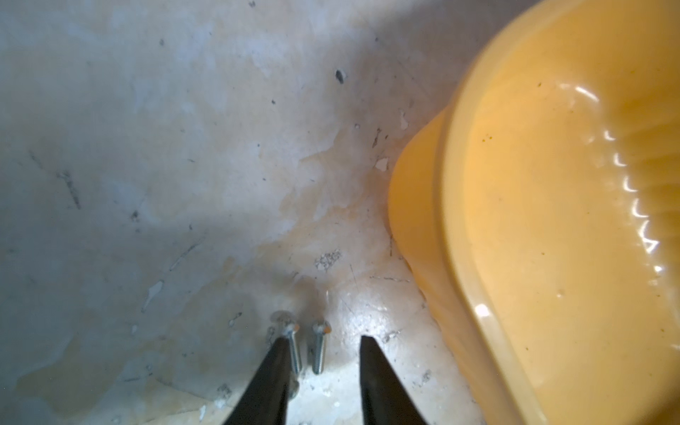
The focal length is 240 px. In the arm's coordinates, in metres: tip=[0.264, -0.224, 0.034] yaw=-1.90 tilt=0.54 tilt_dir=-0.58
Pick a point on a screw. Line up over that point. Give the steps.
Screw: pixel (322, 328)
Going straight down, the gripper lands at: (328, 323)
Offset right in the image ≈ -0.003 m
Offset up in the image ≈ -0.001 m
Image right, in the arm's axes = (cos(yaw), sin(yaw)) = (cos(-1.90), sin(-1.90)) = (-0.323, -0.946)
Image up, in the arm's axes = (-sin(yaw), cos(yaw)) = (0.946, -0.323)
Move = offset right · image right + offset up · image up = -0.003 · (-0.323, -0.946) + (-0.001) · (0.946, -0.323) = (0.000, 0.003) m
New position = tip + move = (0.264, -0.224) + (0.000, 0.003) = (0.264, -0.221) m
Distance to move = √(0.000² + 0.003²) = 0.003 m
Lined up before the move (within 0.02 m)? 0.003 < 0.02, so yes
